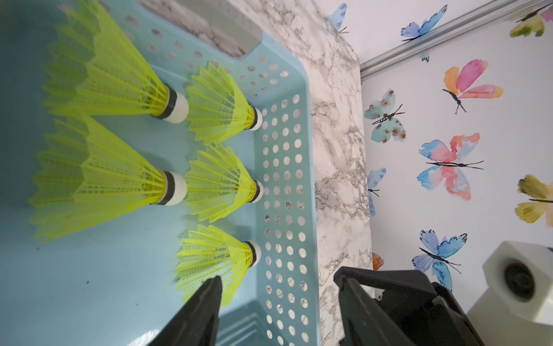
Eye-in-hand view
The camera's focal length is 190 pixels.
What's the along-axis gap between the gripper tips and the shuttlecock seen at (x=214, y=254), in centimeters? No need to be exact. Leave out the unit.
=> 7
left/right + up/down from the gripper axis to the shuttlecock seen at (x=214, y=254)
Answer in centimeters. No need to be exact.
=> 6 to the left / 6 down
